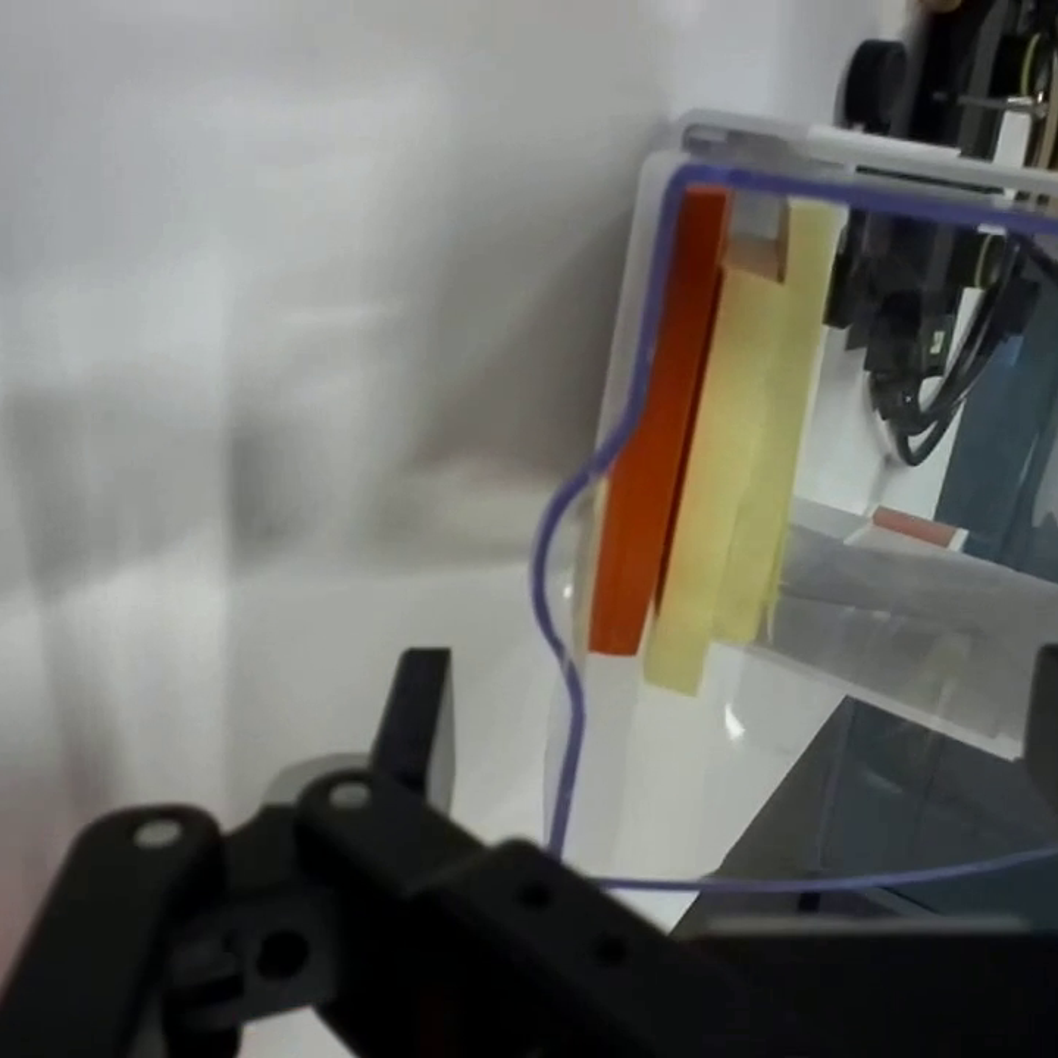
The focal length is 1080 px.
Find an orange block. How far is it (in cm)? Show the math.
Pixel: (645, 475)
Edges: (610, 655), (704, 188)
Size in the image = sqrt((704 - 610)^2 + (655 - 188)^2) = 476 px
True size ≈ 8.2 cm
Distance = focal length * true size / size in the image = 1080 * 8.2 / 476 = 18.6 cm
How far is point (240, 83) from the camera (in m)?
0.14
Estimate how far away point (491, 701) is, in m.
0.26
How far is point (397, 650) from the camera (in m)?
0.22
